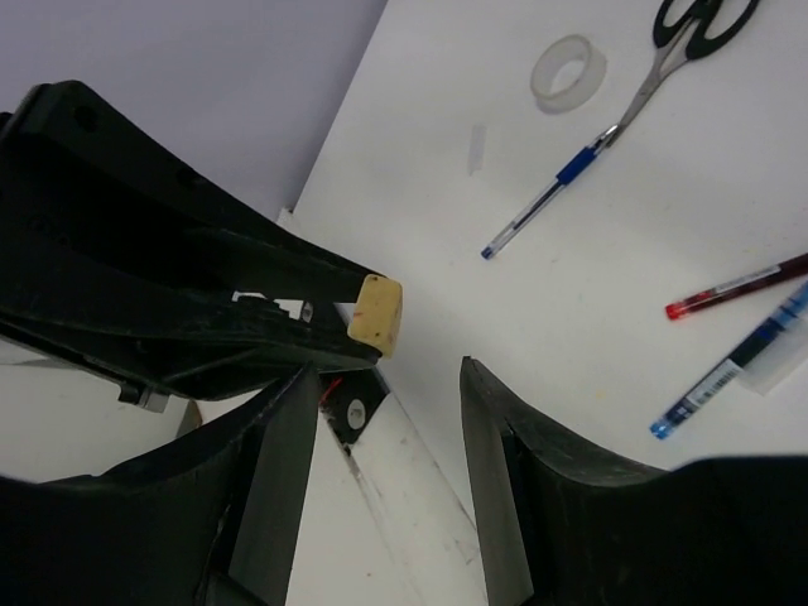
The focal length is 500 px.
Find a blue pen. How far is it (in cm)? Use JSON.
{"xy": [590, 152], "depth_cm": 33.9}
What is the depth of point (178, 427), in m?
0.899
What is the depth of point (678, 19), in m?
0.311
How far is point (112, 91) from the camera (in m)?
0.568
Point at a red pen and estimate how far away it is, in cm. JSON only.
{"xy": [725, 291], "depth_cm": 25.9}
